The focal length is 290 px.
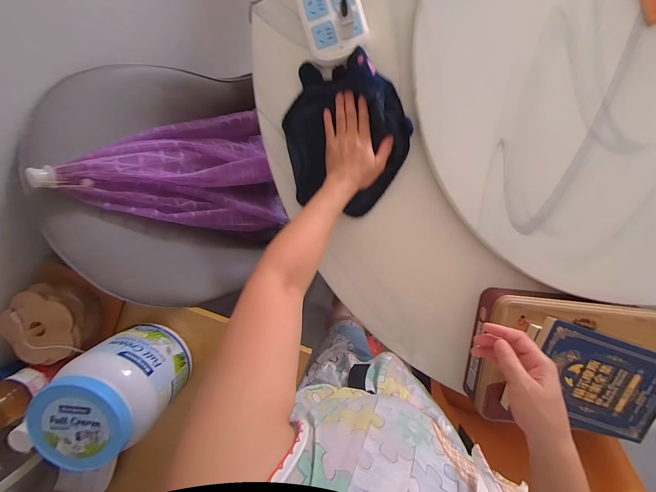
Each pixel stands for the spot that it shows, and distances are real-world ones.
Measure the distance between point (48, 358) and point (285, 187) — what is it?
470 mm

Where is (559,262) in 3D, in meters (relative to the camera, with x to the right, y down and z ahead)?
(0.388, 0.028, 0.483)

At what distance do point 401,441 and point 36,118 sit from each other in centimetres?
56.0

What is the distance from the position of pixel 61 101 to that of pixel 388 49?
48.0 centimetres

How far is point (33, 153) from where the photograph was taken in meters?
0.366

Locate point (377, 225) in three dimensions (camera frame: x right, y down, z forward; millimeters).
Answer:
(88, -36, 513)

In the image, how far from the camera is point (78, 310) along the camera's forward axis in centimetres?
47.4

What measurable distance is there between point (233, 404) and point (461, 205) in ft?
1.396

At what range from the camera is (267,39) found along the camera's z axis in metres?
0.453

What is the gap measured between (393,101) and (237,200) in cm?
35.5

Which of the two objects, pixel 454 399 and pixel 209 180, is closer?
pixel 209 180

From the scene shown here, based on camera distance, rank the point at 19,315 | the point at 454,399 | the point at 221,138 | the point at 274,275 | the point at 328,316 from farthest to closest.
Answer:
the point at 328,316 > the point at 454,399 > the point at 221,138 > the point at 19,315 > the point at 274,275

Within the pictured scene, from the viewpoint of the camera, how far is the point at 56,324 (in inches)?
17.98

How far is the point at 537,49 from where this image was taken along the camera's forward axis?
0.428m

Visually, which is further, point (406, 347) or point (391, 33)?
point (406, 347)

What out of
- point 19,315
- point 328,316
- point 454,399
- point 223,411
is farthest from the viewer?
point 328,316

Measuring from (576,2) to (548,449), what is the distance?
60.0 centimetres

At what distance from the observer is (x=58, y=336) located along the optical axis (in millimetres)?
462

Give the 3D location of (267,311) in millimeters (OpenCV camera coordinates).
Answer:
(-64, 68, 302)

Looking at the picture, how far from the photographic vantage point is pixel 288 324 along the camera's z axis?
0.305m

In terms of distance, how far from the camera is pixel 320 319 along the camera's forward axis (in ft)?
3.421

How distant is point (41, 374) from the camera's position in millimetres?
452

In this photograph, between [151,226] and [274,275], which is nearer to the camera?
[274,275]
